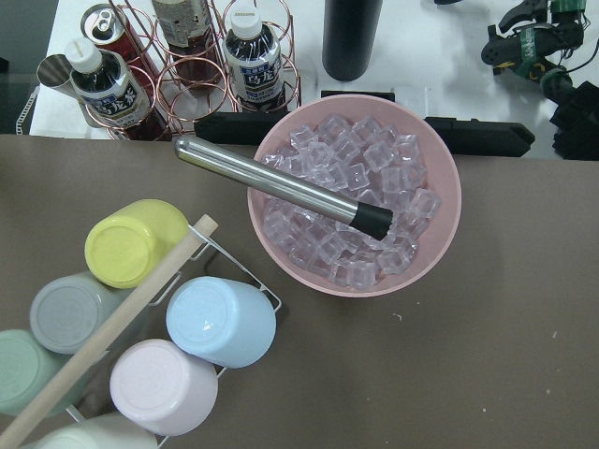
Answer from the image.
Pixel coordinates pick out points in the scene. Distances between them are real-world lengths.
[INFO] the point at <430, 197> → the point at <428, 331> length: 14.5 centimetres
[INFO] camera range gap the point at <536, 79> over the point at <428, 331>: 15.9 centimetres
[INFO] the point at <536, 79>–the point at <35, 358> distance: 69.1 centimetres
